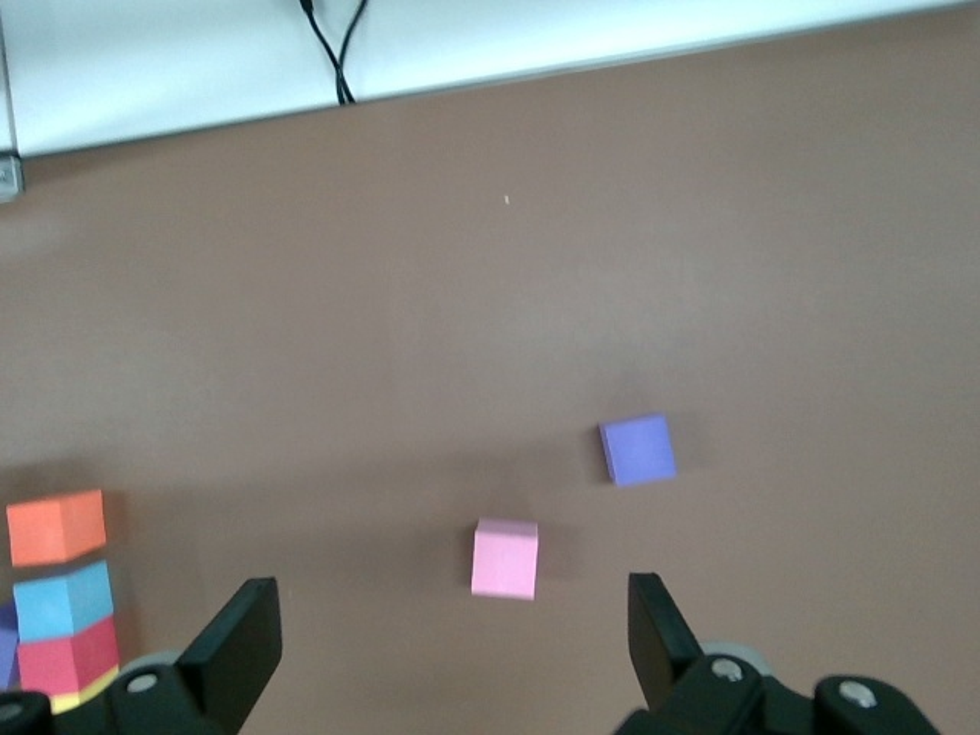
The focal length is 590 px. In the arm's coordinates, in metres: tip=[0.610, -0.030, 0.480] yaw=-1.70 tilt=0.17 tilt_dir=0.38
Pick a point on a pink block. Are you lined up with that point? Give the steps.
Pink block: at (506, 550)
Going straight down, the gripper lands at: (516, 436)
Error right in the picture ≈ -0.010 m
Error up in the picture ≈ -0.109 m
Picture right, in the arm's axes = (cos(yaw), sin(yaw)) = (cos(-1.70), sin(-1.70)) = (-0.129, -0.992)
Picture up, in the arm's axes = (-sin(yaw), cos(yaw)) = (0.992, -0.129)
Move = error right × picture right + error up × picture up = -0.010 × (-0.129, -0.992) + (-0.109) × (0.992, -0.129) = (-0.107, 0.024) m
Goal = tip + move = (0.610, -0.030) + (-0.107, 0.024) = (0.503, -0.006) m
Length of the move = √((-0.107)² + 0.024²) = 0.110 m
Lined up (within 0.02 m)? 0.110 ≥ 0.02, so no
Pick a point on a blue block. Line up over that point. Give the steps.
Blue block: at (637, 447)
Going straight down, the gripper lands at: (516, 436)
Error right in the picture ≈ 0.120 m
Error up in the picture ≈ -0.007 m
Picture right, in the arm's axes = (cos(yaw), sin(yaw)) = (cos(-1.70), sin(-1.70)) = (-0.129, -0.992)
Picture up, in the arm's axes = (-sin(yaw), cos(yaw)) = (0.992, -0.129)
Move = error right × picture right + error up × picture up = 0.120 × (-0.129, -0.992) + (-0.007) × (0.992, -0.129) = (-0.022, -0.118) m
Goal = tip + move = (0.610, -0.030) + (-0.022, -0.118) = (0.588, -0.148) m
Length of the move = √((-0.022)² + (-0.118)²) = 0.120 m
Already lined up (within 0.02 m)? 0.120 ≥ 0.02, so no
